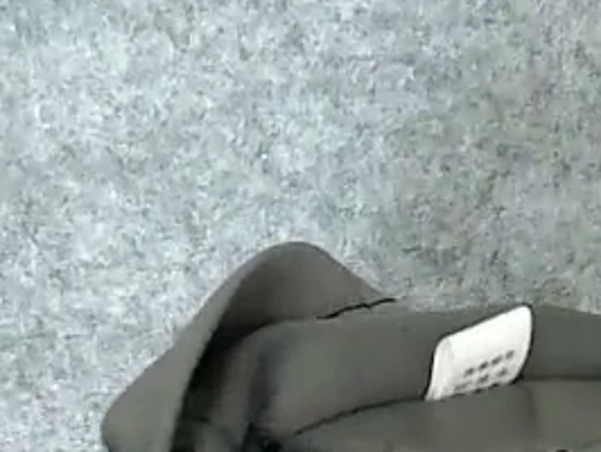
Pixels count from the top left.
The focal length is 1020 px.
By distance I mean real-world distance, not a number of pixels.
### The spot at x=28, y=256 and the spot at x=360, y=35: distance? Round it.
Roughly 0.08 m in a straight line.

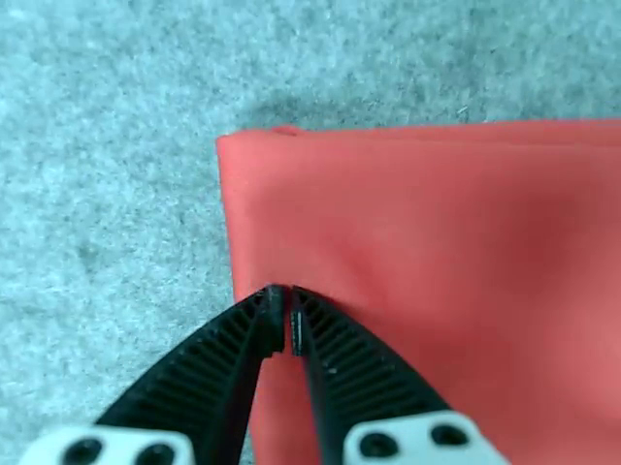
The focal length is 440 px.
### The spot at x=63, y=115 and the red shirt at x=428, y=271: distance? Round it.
Roughly 0.11 m in a straight line.

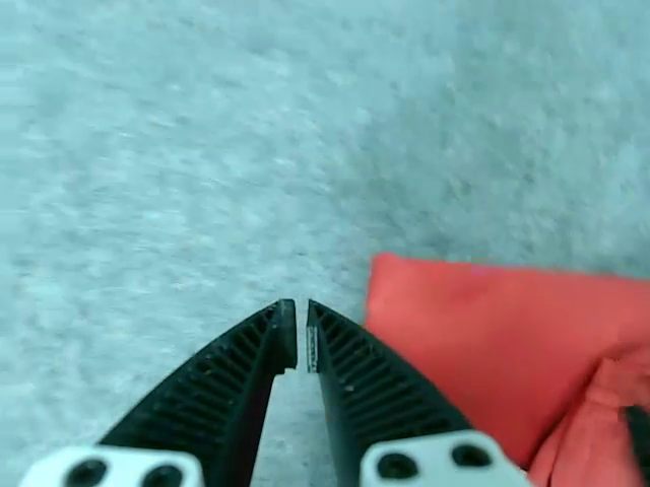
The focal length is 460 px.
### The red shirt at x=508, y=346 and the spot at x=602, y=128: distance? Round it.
Roughly 0.11 m in a straight line.

